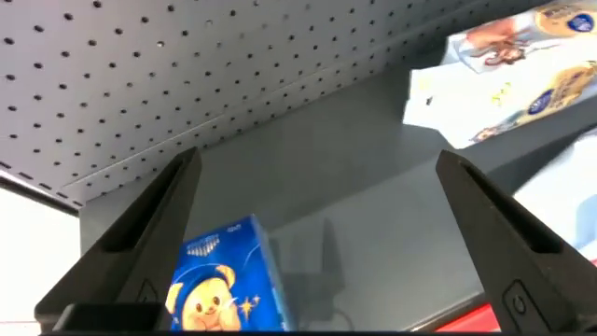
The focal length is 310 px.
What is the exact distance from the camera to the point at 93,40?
262 millimetres

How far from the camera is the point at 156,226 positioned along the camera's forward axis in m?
0.087

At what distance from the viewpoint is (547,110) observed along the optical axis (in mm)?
313

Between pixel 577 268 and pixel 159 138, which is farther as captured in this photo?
pixel 159 138

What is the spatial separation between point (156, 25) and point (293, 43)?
0.136 metres

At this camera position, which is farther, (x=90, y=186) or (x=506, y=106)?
(x=90, y=186)

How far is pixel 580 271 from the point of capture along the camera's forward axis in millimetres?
73

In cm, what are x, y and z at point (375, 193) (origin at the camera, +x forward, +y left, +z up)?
(33.1, -8.6, -2.2)

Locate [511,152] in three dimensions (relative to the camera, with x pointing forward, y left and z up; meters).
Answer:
(0.328, -0.233, 0.023)

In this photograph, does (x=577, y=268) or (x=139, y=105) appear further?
(x=139, y=105)

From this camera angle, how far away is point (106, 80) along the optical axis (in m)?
0.292

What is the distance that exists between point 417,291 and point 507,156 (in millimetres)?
179

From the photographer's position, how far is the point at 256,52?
1.070 feet

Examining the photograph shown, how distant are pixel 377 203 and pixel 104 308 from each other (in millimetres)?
290

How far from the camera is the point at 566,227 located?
24.0 cm

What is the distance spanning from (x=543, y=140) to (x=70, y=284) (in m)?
0.415

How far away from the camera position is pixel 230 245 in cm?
27.2
